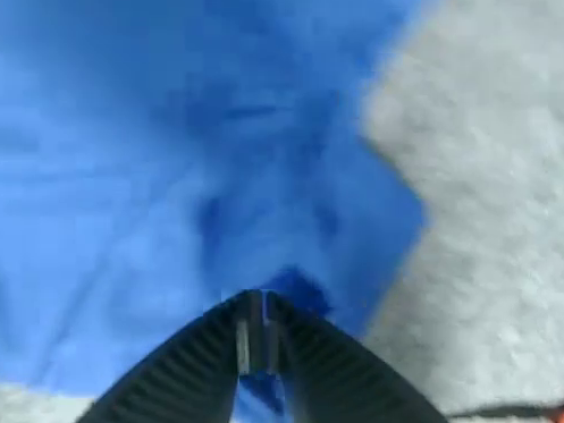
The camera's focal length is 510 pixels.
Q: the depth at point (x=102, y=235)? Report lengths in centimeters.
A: About 17.0 cm.
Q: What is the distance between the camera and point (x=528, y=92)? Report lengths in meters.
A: Roughly 0.156 m.
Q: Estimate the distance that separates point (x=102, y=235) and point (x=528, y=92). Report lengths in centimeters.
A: 14.2 cm
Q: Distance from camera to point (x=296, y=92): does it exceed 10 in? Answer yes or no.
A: no
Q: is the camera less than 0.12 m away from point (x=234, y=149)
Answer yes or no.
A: no
